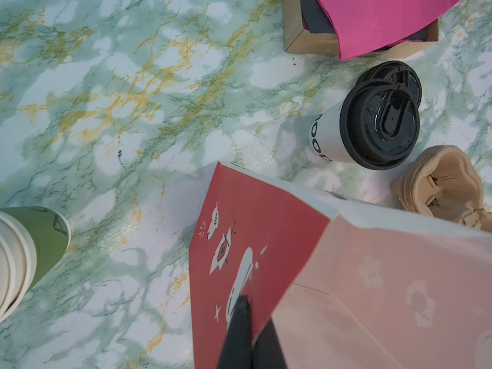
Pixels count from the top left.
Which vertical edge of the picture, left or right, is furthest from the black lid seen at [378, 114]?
Left.
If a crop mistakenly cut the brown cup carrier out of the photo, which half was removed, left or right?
Right.
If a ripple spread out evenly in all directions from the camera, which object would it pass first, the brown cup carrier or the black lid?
The black lid.
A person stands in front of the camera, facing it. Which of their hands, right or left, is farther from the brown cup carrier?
Right.
